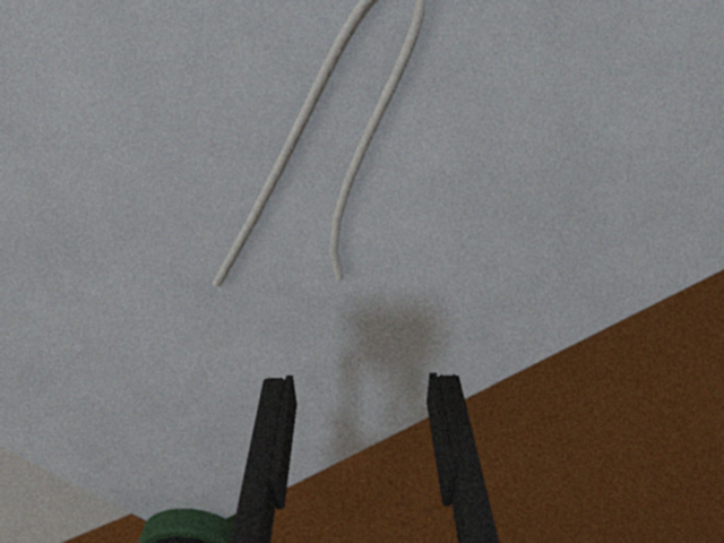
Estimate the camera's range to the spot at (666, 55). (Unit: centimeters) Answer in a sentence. That's 21.7 cm.
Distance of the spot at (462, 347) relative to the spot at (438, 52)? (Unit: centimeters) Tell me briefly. 18.7 cm
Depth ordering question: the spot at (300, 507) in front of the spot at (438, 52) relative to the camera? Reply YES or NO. NO
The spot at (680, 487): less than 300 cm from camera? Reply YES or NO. YES
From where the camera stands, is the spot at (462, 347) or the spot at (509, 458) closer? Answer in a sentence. The nearer one is the spot at (462, 347).
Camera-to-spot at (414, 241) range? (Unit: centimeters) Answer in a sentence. I'd say 27.1 cm.
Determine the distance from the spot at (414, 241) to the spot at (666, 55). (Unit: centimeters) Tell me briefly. 14.9 cm or so.
